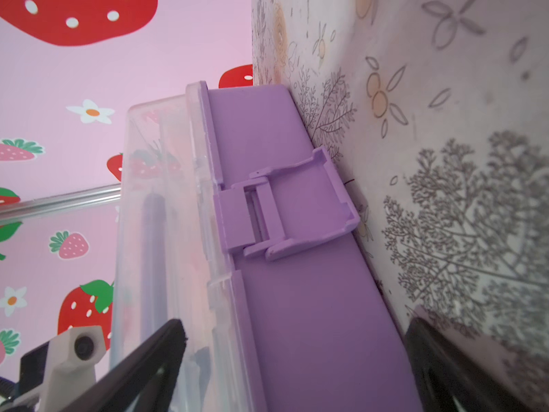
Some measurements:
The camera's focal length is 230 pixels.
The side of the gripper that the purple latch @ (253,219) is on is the left.
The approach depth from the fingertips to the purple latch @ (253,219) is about 40 millimetres.
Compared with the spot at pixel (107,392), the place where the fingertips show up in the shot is higher.
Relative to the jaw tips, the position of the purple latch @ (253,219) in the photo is higher.
